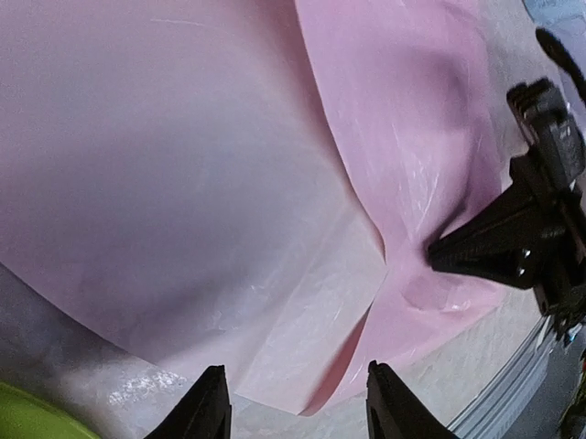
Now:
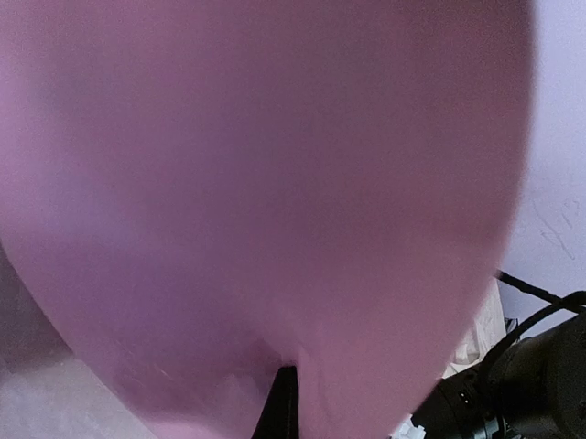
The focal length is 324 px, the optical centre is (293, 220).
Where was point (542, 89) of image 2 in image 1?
out of view
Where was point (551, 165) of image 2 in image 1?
out of view
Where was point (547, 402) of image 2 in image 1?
on the gripper
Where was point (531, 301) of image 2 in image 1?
out of view
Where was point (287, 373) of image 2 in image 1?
on the gripper
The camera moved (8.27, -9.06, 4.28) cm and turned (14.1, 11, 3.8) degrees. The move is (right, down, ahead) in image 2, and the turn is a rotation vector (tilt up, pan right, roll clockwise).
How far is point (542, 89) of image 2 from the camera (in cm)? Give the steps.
Match in image 1: out of view, so can't triangulate
Depth ≈ 43.0 cm
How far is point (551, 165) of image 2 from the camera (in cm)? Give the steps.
Match in image 1: out of view, so can't triangulate
Depth ≈ 45.1 cm
